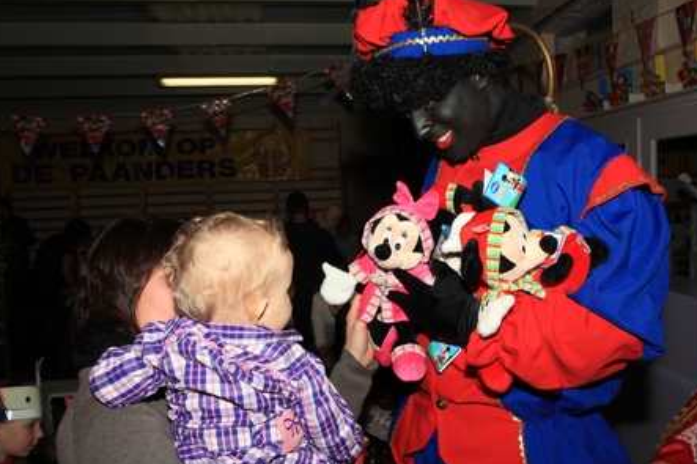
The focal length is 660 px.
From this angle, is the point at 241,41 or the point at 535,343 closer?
the point at 535,343

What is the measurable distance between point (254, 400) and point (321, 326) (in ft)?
14.2

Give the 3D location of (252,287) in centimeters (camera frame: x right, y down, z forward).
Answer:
(-17, 10, 120)

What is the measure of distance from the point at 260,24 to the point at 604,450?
6.40 m

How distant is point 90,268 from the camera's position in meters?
1.48

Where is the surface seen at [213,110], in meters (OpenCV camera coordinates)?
(-1.46, -1.31, 7.28)

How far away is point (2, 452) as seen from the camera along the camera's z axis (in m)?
2.92

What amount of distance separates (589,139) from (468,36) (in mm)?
344

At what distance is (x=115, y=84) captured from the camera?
9.34m

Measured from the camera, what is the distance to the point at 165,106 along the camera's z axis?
10683 millimetres

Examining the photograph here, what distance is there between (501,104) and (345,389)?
73 cm

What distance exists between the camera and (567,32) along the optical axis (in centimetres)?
557

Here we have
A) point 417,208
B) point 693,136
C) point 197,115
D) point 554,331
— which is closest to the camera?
point 554,331

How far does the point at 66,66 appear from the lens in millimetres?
8216

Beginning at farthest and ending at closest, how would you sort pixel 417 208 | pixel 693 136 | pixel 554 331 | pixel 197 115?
pixel 197 115, pixel 693 136, pixel 417 208, pixel 554 331

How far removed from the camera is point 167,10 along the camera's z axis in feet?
21.2

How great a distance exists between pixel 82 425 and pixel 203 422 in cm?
23

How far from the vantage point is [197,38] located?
695 centimetres

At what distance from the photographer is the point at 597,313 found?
1191 mm

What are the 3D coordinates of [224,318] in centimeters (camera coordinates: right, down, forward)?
(-22, 15, 120)

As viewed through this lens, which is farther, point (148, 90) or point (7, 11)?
point (148, 90)

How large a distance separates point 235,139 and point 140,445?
10.2 m

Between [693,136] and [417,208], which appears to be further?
[693,136]
